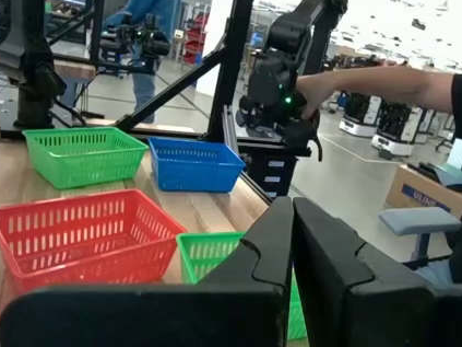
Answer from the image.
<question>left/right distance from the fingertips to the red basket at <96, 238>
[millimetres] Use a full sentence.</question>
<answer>Centering the tool tip on the red basket at <96, 238> calls for a sideways translation of 208 mm left.</answer>
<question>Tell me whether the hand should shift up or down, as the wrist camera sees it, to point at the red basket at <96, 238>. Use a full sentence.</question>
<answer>Judging by the wrist camera, the tool tip reaches alignment with the red basket at <96, 238> by moving down.</answer>
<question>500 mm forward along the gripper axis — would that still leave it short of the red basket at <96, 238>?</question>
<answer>no</answer>
